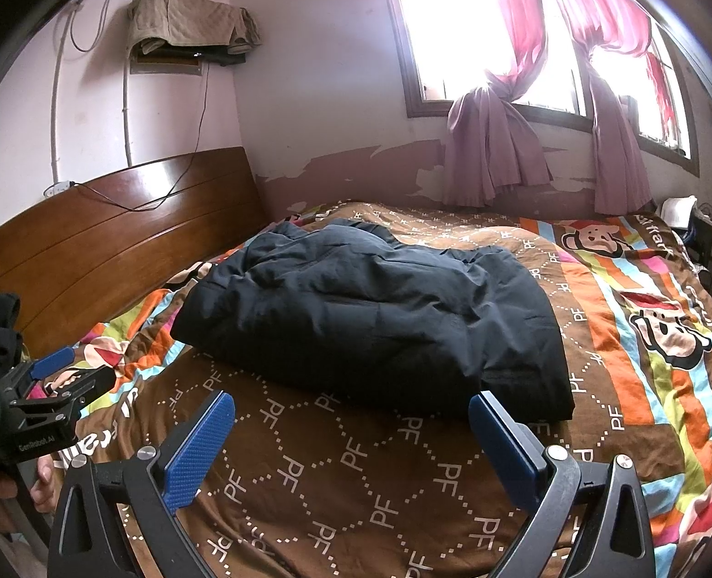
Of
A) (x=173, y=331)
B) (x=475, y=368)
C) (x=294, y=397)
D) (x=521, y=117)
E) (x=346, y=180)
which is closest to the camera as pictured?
(x=475, y=368)

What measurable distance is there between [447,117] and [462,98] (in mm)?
120

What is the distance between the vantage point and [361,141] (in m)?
1.18

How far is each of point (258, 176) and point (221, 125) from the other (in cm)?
37.4

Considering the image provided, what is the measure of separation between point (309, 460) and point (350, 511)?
6.9cm

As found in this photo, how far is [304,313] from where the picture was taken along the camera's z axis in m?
0.29

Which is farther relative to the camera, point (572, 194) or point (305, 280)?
point (572, 194)

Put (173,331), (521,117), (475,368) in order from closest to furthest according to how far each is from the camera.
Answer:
1. (475,368)
2. (173,331)
3. (521,117)

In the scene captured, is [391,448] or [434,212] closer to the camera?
[391,448]

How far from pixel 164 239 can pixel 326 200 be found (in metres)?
0.80

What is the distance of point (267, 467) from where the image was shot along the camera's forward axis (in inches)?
9.39

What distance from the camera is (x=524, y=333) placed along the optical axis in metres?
0.25

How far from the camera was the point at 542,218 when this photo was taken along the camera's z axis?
100.9 centimetres

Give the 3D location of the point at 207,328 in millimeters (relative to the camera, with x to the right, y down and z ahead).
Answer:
(-199, 50, 338)

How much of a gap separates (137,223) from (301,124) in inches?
35.22

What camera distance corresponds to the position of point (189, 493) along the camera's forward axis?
0.191 ft

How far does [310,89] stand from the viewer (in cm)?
111.6

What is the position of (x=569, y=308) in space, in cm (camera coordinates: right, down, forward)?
(34.3, 2.3, 35.6)

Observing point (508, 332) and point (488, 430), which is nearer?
point (488, 430)

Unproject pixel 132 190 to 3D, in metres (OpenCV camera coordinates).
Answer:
(-0.782, -0.370, 0.718)

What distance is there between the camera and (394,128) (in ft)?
3.64

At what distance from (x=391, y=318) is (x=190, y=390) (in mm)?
288

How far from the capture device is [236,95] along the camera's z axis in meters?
1.21
